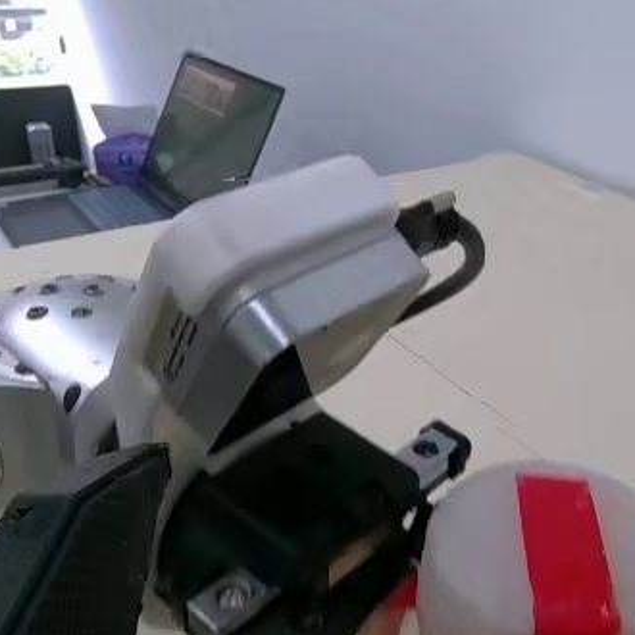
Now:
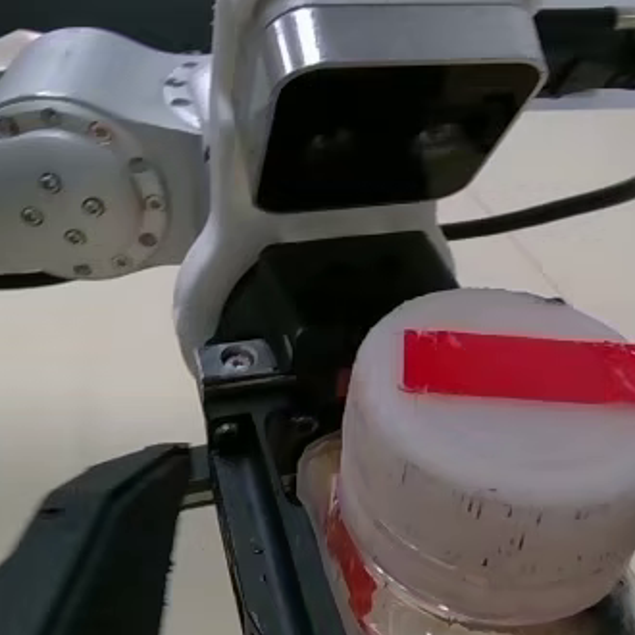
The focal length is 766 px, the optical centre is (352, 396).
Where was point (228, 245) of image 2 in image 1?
hidden
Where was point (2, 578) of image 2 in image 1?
on the gripper
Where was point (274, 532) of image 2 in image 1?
on the gripper
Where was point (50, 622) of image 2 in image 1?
on the gripper
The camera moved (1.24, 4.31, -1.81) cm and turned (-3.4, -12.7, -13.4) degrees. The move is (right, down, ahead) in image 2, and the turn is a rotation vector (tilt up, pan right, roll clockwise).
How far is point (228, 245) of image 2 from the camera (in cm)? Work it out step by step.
Same point in image 1: hidden, so can't triangulate
Depth by eye ~ 15.5 cm
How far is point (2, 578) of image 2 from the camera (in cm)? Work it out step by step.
Same point in image 1: it moves with the camera, so can't triangulate
Depth by eye ~ 6.7 cm
